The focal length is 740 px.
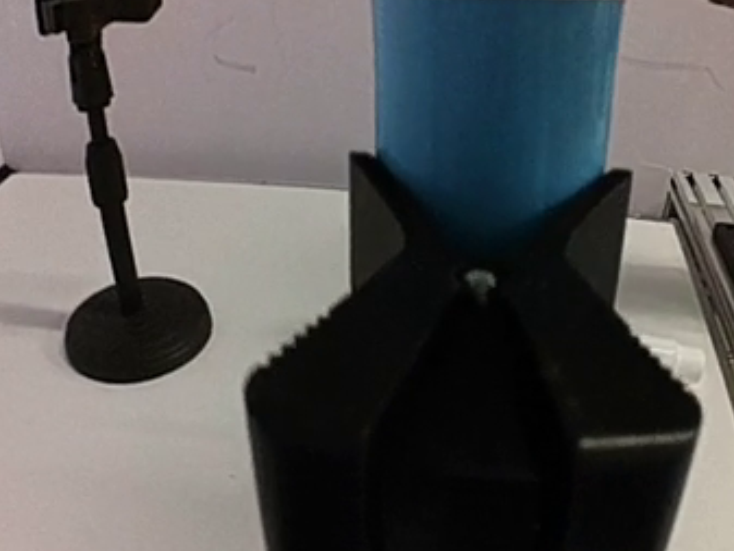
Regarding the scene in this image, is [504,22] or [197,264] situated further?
[197,264]

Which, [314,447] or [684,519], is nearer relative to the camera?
[314,447]

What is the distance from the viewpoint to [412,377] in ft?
0.237

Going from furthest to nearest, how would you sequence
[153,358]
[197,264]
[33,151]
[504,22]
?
[33,151] → [197,264] → [153,358] → [504,22]

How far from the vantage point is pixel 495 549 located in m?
0.069

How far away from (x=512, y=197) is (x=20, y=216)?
0.696m

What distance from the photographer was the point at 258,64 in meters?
0.712

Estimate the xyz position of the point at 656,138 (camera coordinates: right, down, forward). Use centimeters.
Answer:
(28.4, -13.9, 68.9)

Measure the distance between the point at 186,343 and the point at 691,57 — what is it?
51.8 cm

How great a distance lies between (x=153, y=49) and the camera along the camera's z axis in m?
0.719

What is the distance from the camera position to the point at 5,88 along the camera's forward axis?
0.766 m

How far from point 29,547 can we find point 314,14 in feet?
1.706

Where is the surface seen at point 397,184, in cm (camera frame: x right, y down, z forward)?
(0.4, -1.3, 10.5)

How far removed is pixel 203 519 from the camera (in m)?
0.388

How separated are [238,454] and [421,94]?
14.39 inches

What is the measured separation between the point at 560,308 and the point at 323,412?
3.1 cm

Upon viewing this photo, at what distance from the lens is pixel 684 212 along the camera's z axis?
2.190 feet

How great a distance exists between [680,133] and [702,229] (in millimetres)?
112

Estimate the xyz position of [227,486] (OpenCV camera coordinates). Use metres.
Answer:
(-0.081, 0.119, 0.408)

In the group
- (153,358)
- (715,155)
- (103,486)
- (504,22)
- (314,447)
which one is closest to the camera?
(314,447)

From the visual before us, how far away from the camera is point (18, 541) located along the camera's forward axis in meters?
0.371

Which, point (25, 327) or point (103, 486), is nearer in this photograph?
point (103, 486)

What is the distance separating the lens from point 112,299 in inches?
21.18
